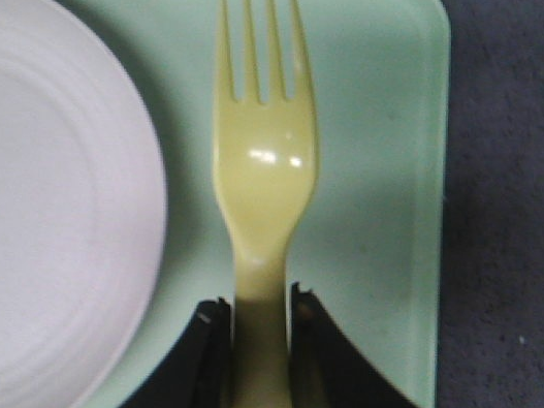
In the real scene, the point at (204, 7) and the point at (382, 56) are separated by 8.6 cm, point to point.
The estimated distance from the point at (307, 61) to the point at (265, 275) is 5.1 cm.
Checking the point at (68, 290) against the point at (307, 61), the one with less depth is the point at (307, 61).
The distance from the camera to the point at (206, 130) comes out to 23.7 cm.
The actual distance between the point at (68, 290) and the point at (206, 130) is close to 9.8 cm.
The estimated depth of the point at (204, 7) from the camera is 23.8 cm.
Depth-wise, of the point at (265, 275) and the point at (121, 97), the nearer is the point at (265, 275).
